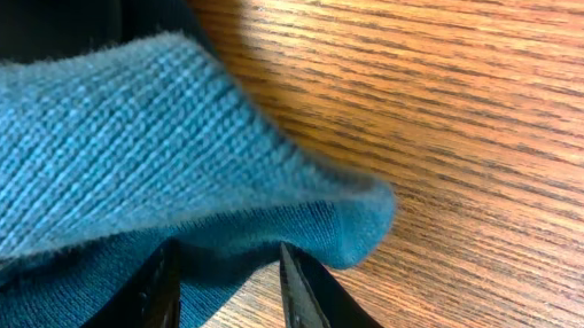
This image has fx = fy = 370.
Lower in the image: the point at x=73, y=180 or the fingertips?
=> The fingertips are lower in the image.
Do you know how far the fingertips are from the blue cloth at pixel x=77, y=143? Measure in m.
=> Distance from the claw tips to the blue cloth at pixel x=77, y=143 is estimated at 0.05m.
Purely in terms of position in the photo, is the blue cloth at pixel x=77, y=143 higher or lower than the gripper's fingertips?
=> In the photo, the blue cloth at pixel x=77, y=143 appears higher than the gripper's fingertips.
